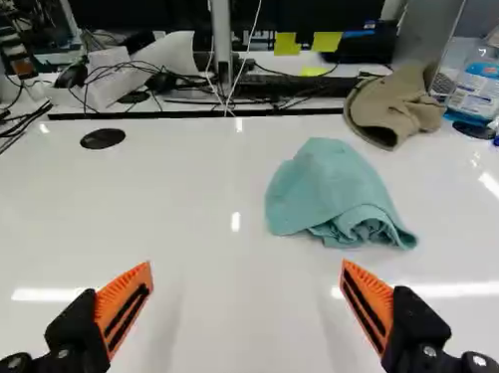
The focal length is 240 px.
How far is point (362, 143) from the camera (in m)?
0.469
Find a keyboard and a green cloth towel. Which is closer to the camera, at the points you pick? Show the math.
Keyboard: at (252, 85), depth ≈ 60.3 cm
Green cloth towel: at (326, 191), depth ≈ 29.5 cm
Compare the depths: 29.5 < 60.3
Closer: green cloth towel
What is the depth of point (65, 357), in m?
0.101
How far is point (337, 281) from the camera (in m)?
0.256
